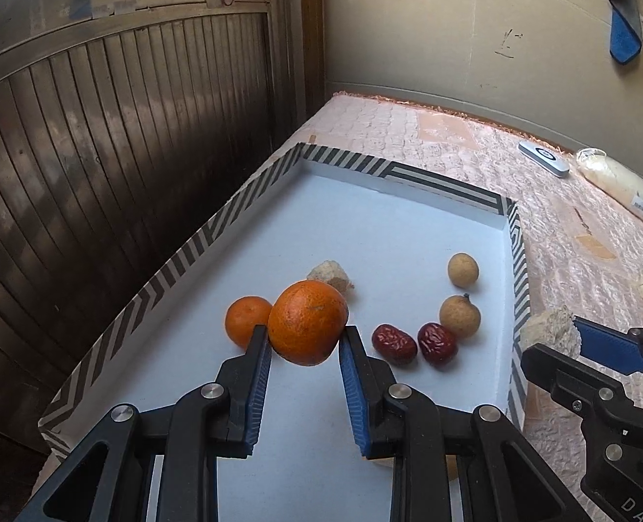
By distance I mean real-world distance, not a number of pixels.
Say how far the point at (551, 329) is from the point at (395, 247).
Roughly 14.7 centimeters.
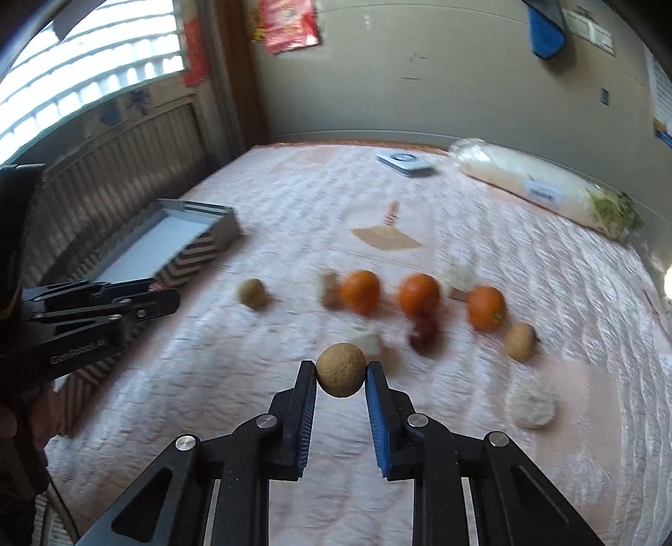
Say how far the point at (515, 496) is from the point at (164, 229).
Roughly 46.9 centimeters.
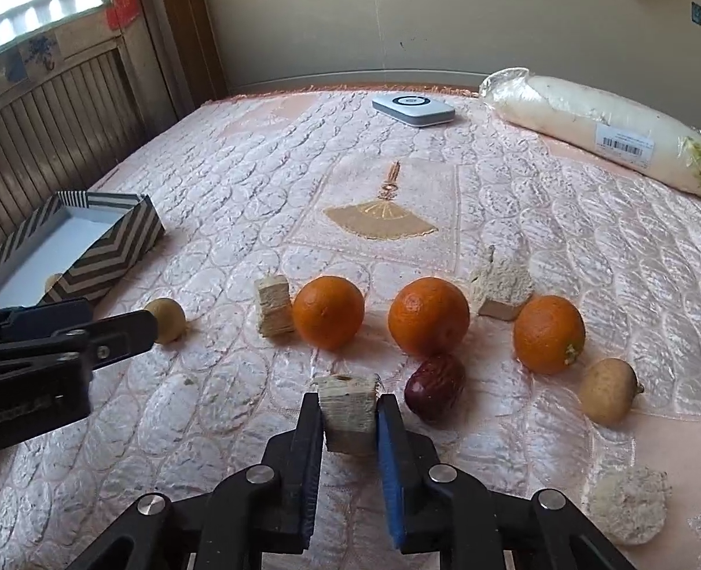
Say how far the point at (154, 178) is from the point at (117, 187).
Roughly 6.6 centimeters.
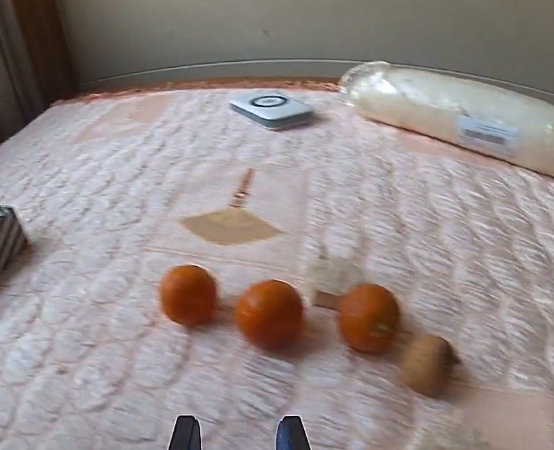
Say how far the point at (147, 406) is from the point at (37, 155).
Roughly 40.6 centimeters.
